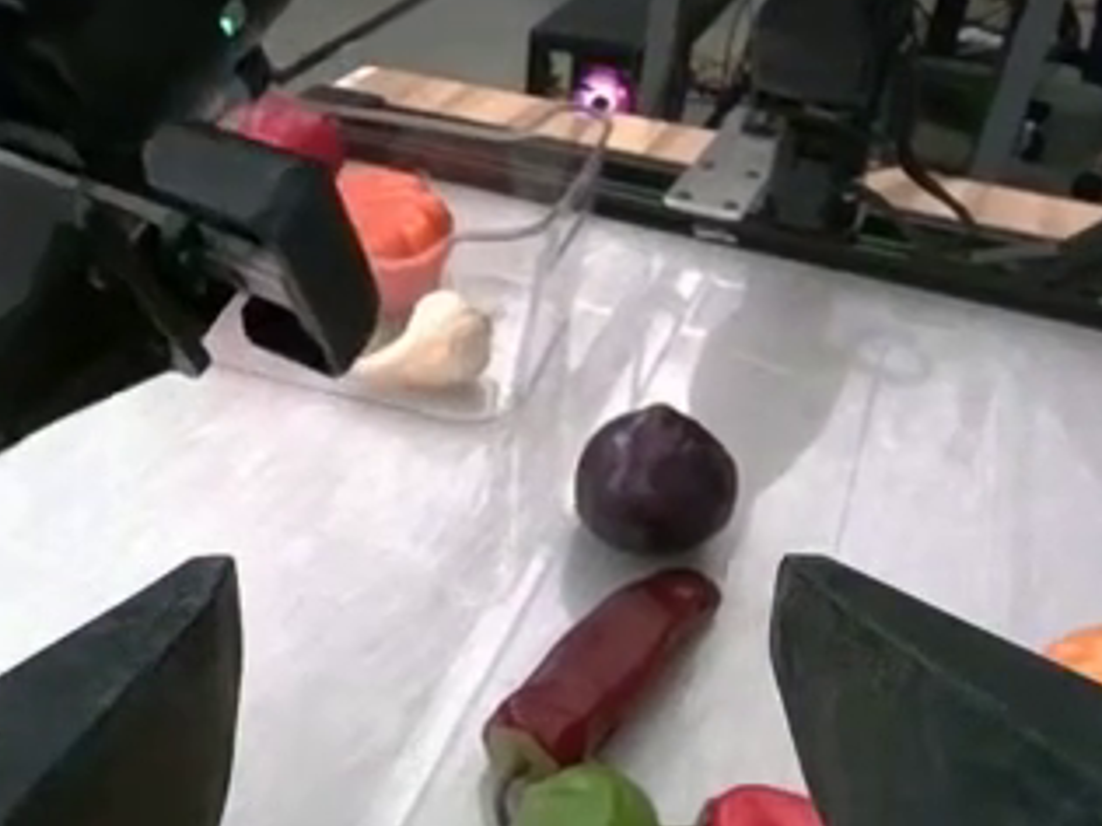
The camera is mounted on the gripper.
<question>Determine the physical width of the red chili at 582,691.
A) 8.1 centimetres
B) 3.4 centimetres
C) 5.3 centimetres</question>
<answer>B</answer>
